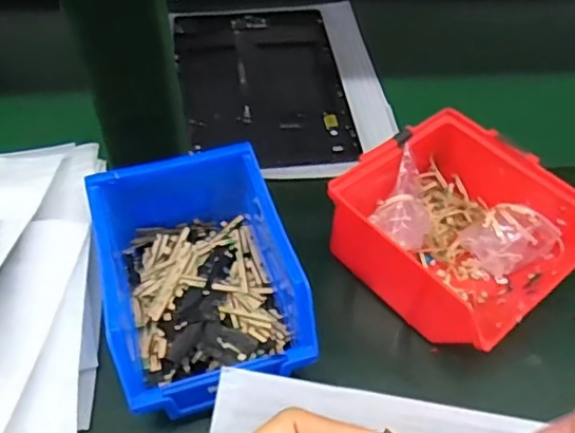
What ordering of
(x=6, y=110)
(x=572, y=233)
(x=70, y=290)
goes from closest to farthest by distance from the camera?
(x=70, y=290) < (x=572, y=233) < (x=6, y=110)

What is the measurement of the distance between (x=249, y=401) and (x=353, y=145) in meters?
0.253

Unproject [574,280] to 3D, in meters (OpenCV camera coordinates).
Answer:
(0.194, 0.043, 0.405)

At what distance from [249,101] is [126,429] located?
0.302 m

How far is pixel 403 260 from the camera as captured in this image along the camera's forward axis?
34.6 cm

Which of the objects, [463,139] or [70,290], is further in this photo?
[463,139]

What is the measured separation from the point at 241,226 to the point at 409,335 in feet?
0.442

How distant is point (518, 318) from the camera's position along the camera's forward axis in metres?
0.344

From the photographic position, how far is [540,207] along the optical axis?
39.7 cm

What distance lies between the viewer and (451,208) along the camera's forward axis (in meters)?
0.437

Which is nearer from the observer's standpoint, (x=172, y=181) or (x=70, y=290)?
(x=70, y=290)

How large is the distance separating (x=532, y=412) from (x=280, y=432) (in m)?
0.206

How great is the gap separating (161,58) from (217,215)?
0.385 feet

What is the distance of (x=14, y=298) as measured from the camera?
35.3 cm

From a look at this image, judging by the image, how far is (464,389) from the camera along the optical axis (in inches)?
14.56

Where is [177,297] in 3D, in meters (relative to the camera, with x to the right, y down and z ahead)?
(-0.067, 0.049, 0.364)

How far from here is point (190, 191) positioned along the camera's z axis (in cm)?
40.1

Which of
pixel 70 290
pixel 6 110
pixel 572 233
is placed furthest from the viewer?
pixel 6 110

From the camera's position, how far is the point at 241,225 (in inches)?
16.51

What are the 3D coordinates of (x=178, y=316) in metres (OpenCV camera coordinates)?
(-0.064, 0.059, 0.354)

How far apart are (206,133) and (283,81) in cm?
9.9

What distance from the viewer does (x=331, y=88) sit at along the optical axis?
1.811ft

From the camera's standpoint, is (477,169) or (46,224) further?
(477,169)
